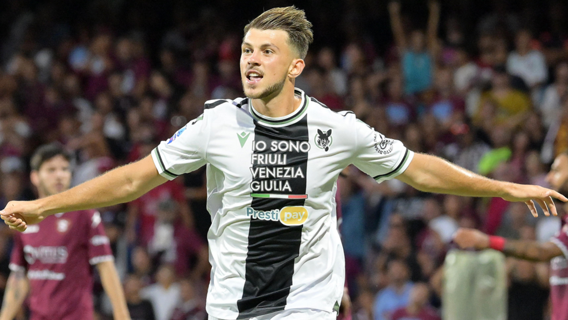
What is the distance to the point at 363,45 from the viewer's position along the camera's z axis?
2391 cm

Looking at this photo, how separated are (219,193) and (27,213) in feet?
3.46

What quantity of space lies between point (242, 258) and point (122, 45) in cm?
1875

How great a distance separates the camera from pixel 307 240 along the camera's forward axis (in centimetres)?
763

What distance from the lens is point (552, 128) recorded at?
61.9 ft

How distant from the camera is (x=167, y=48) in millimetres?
26594

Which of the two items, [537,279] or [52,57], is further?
[52,57]

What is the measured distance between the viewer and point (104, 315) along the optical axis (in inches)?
768

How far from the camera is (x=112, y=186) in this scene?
7.52 meters

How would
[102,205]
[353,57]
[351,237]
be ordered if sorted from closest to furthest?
1. [102,205]
2. [351,237]
3. [353,57]

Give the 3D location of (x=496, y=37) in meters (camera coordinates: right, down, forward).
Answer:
(3.15, -1.81, 21.89)

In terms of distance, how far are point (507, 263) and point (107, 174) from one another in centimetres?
983

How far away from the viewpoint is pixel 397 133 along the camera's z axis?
66.4 ft

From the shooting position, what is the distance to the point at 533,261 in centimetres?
1110

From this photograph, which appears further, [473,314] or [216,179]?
[473,314]

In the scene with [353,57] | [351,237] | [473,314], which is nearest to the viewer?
[473,314]

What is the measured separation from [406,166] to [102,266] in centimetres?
413

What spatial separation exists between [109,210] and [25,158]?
90.6 inches

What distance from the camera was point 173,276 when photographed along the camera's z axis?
749 inches

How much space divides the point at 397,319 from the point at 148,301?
337cm

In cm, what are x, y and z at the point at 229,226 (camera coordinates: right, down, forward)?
(-28, 35, 771)

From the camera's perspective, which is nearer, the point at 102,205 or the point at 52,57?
the point at 102,205

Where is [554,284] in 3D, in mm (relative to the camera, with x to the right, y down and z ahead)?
(2087, 961, 11391)
